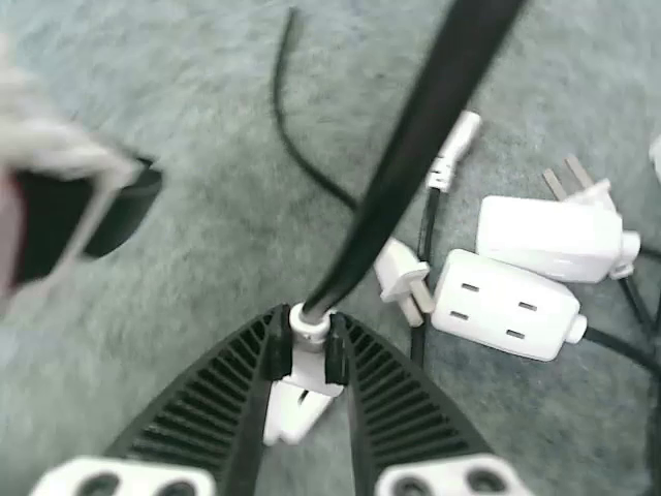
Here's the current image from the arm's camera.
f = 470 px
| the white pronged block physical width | 0.032 m. |
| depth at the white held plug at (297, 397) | 0.190 m. |
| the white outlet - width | 0.033 m. |
